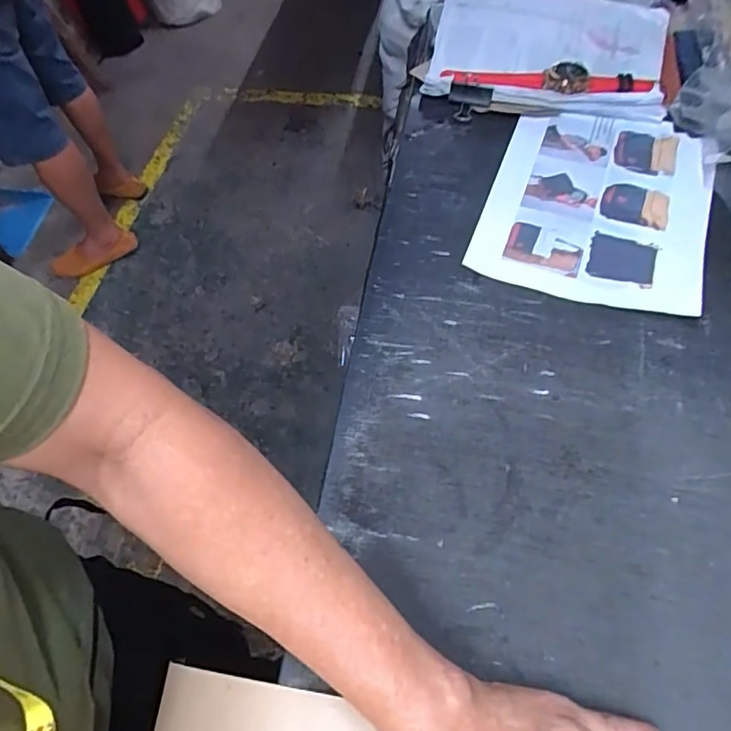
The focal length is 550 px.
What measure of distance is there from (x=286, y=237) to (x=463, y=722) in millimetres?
1655

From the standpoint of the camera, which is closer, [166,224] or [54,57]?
[54,57]

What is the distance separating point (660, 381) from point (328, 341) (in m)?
1.160

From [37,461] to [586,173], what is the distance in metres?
0.581

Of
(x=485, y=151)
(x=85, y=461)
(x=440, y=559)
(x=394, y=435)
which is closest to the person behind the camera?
(x=85, y=461)

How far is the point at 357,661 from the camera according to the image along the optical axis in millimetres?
300

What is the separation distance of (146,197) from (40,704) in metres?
1.966

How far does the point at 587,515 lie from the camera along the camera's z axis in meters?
0.423

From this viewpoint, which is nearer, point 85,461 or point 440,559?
point 85,461

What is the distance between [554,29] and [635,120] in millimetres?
190

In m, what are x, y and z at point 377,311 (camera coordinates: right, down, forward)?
(0.011, -0.051, 0.522)

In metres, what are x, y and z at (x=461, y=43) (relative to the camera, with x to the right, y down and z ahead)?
(0.132, -0.440, 0.755)

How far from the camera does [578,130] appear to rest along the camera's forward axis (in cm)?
63.4

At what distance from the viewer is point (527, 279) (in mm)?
535

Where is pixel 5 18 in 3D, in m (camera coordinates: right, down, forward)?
(-0.873, -0.842, 1.339)

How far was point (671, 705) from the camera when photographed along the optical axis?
35.7cm

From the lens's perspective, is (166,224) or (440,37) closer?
(440,37)

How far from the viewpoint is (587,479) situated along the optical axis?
0.436 m

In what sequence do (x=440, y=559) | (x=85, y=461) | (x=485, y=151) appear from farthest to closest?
(x=485, y=151) → (x=440, y=559) → (x=85, y=461)

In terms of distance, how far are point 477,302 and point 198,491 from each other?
13.14 inches

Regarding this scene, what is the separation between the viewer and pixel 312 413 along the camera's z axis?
4.661 feet

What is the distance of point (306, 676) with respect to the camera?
0.370 m

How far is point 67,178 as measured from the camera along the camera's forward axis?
1541mm
